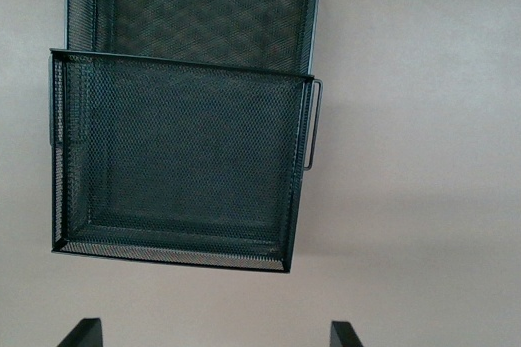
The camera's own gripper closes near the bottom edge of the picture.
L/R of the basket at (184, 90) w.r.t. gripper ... Left
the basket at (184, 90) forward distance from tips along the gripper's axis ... 0.247 m
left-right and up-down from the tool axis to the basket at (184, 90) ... Left: 0.049 m / up: 0.133 m
